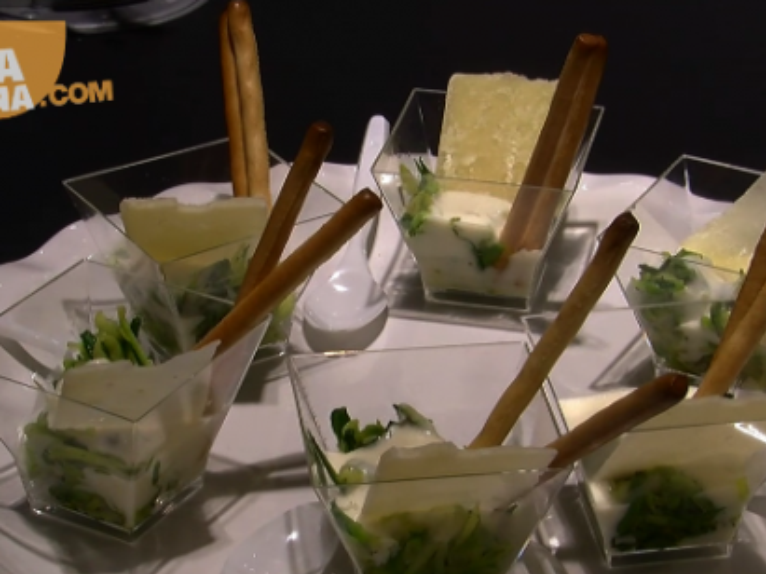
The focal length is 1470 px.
Question: depth check: the white plastic spoon located at (353, 267) vs the grissini stick located at (560, 330), which is farther
Answer: white plastic spoon

Question: Estimate how far from the lens the yellow cheese piece located at (753, 218) is. Use inches.
Answer: 18.8

Question: Range to the triangular cheese wedge located at (191, 224)? Use inches.
Answer: 17.3

Question: Find the depth of the cheese slice located at (451, 478). Use inches.
Answer: 14.3

Question: depth check: the point at (487, 112) vs the point at (304, 381), which is farther
Answer: point at (487, 112)

Question: How far apart, point to point, are the grissini stick located at (560, 330) and the white plastic spoon located at (353, 267)? Use inches.
Answer: 5.4

Question: What depth does the camera see the point at (347, 448) at? Use inches.
Answer: 15.6

Question: Quick one: depth of the point at (662, 315)? Use inches.
Answer: 17.8

